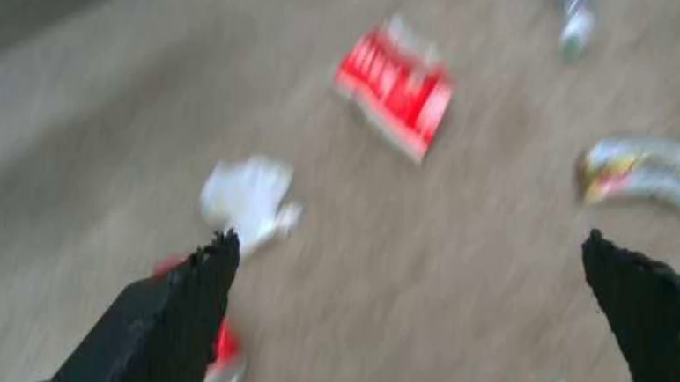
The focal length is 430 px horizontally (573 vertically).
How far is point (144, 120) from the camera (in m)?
0.540
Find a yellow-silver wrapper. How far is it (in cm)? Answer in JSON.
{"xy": [673, 187], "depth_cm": 45.1}
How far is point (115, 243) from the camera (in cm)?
47.2
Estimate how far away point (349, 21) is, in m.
0.584
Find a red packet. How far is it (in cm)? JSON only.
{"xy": [394, 87], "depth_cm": 51.0}
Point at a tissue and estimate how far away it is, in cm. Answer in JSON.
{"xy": [246, 198], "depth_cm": 46.9}
